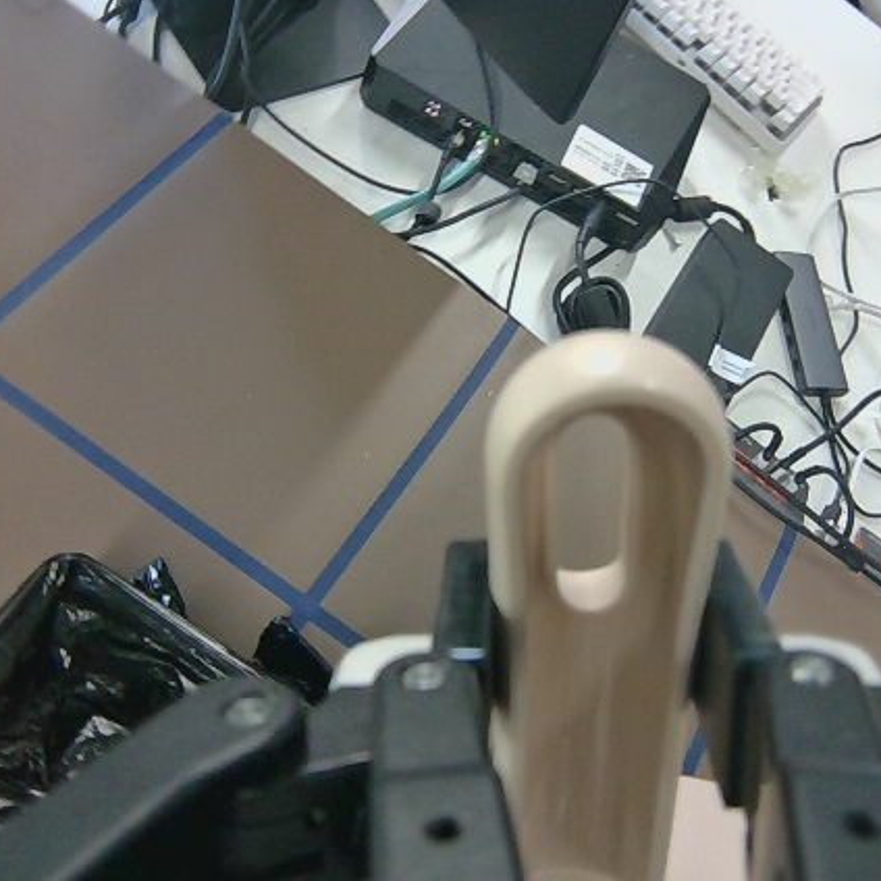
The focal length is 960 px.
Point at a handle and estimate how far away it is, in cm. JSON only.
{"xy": [593, 705], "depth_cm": 15.6}
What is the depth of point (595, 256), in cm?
82.7
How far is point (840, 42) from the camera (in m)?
1.105
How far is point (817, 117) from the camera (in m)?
1.025
